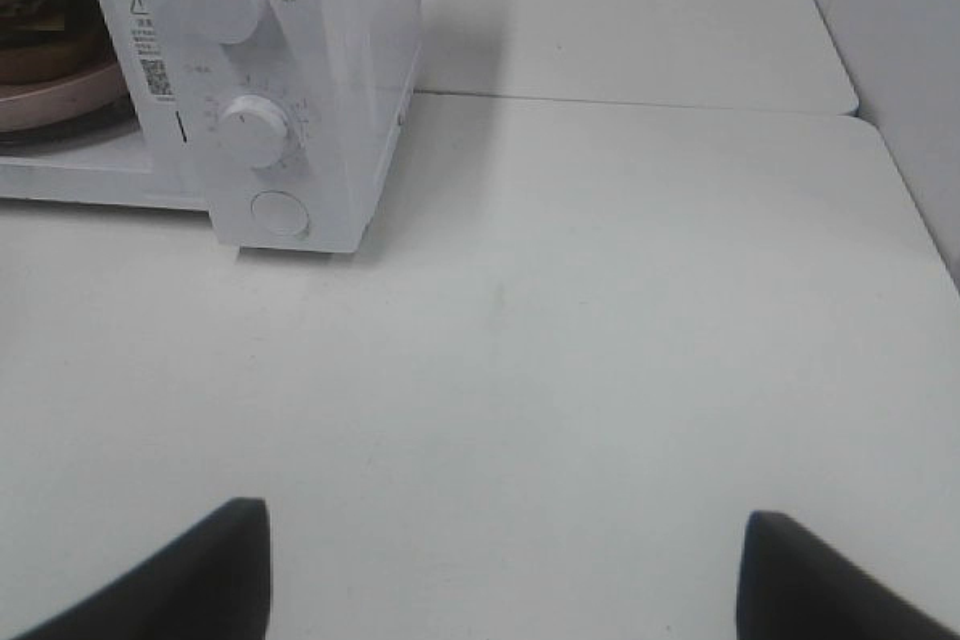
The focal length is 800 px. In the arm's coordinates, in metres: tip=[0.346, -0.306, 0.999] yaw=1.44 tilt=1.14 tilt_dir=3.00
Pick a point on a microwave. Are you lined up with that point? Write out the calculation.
Microwave: at (320, 94)
Spot straight below the gripper: below the picture
Error right in the picture ≈ -0.096 m
Error up in the picture ≈ 0.349 m
Picture right, in the arm's axes = (cos(yaw), sin(yaw)) = (cos(1.44), sin(1.44)) = (0.130, 0.991)
Picture up, in the arm's axes = (-sin(yaw), cos(yaw)) = (-0.991, 0.130)
Move = error right · picture right + error up · picture up = -0.096 · (0.130, 0.991) + 0.349 · (-0.991, 0.130) = (-0.358, -0.050) m
New position = tip + move = (0.346, -0.306) + (-0.358, -0.050) = (-0.012, -0.356) m
Length of the move = √((-0.358)² + (-0.050)²) = 0.361 m
Lined up (within 0.02 m)? 0.361 ≥ 0.02, so no
